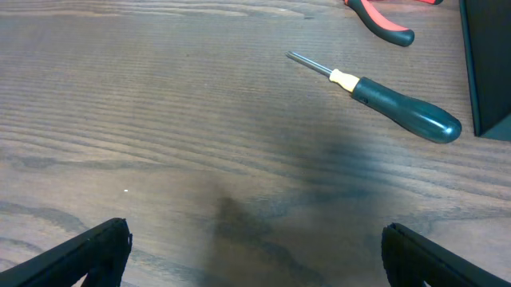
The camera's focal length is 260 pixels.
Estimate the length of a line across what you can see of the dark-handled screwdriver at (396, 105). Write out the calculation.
Actual span ≈ 15.0 cm
Opposite edges: (289, 52), (457, 136)
Apparent span = √((457 - 289)² + (136 - 52)²) = 188 px
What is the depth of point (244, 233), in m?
0.174
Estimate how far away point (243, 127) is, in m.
0.213
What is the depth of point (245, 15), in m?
0.279
